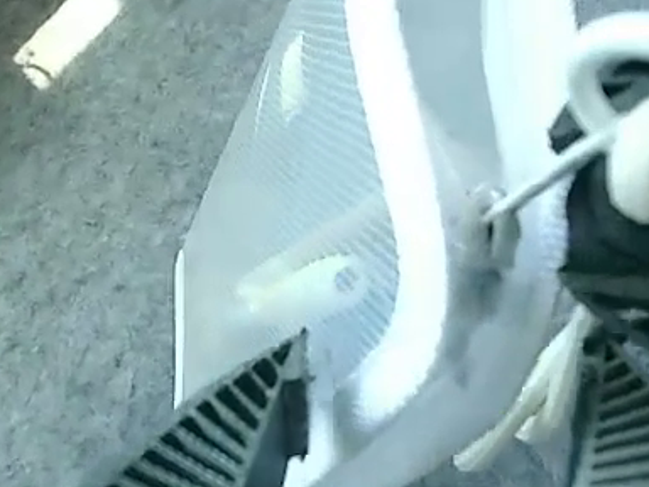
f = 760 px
The scene depth at the spot at pixel (114, 207) is 34.1 centimeters.
The scene depth at the spot at pixel (196, 173) is 33.9 centimeters.
The spot at pixel (205, 484) sits 8.9 centimeters from the camera.
